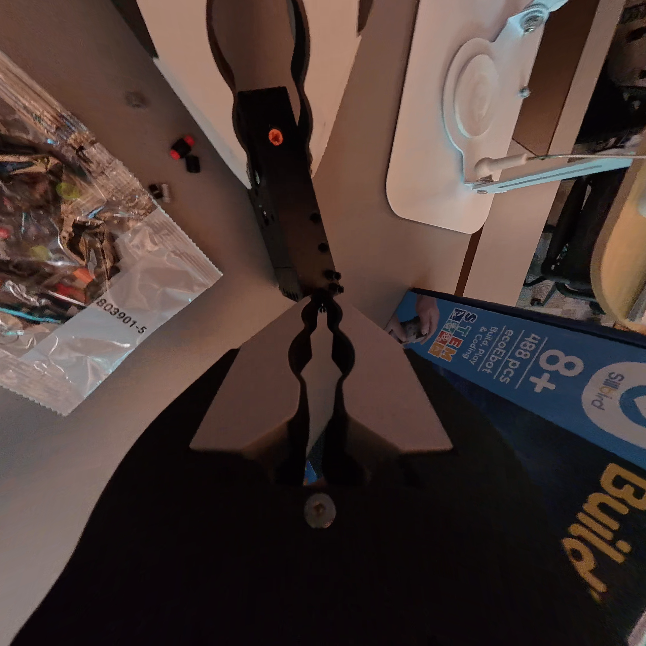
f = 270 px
Please report the distance between the lens and the point at (390, 307).

about 0.297 m

The point at (518, 469): more than 0.1 m from the lens or not? (yes/no)

no

In this picture, how far from the camera is the point at (297, 98)?

about 0.185 m

What is the true 3D distance from the point at (390, 307) to the point at (297, 98)?

about 0.199 m

The point at (322, 329) further away than the point at (538, 198)? (yes/no)

no

Of the point at (370, 263) and the point at (144, 339), is the latter farther from the camera? (yes/no)

no

Roughly how far is the point at (370, 263) from the point at (518, 469) in the actual scene?

about 0.222 m

